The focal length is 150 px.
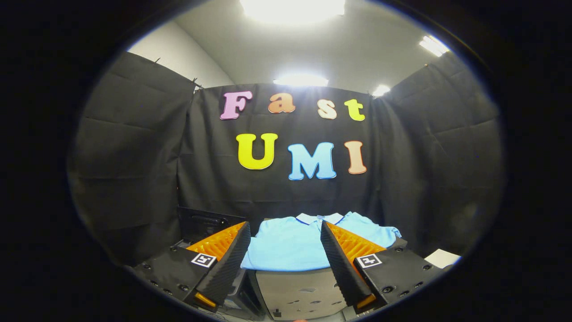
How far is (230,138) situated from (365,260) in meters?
1.182

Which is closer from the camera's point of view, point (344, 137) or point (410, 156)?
point (410, 156)

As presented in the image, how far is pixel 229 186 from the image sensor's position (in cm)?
101.7

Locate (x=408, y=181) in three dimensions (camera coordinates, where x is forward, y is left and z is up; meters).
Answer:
(0.759, -0.807, -0.112)

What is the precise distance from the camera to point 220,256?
0.245 feet

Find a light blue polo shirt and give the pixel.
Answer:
[286, 243]

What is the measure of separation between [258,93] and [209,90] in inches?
19.82

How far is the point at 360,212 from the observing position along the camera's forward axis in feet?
3.345

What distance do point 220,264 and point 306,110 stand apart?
1.244m

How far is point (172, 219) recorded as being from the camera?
2.409 feet

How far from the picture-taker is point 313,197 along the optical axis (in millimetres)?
1052

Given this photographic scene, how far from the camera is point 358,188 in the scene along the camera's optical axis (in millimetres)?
1036

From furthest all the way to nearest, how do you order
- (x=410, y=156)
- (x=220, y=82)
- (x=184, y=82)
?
(x=220, y=82), (x=184, y=82), (x=410, y=156)

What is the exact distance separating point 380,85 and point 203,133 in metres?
3.294

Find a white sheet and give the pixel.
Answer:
[442, 258]

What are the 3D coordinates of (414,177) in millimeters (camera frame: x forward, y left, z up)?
(719, -829, -82)

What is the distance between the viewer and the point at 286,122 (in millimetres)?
1121

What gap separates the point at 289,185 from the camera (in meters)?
1.067

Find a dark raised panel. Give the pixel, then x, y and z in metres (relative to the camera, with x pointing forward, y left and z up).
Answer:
(203, 222), at (0.490, 0.363, -0.267)

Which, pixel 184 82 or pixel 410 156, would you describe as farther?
pixel 184 82
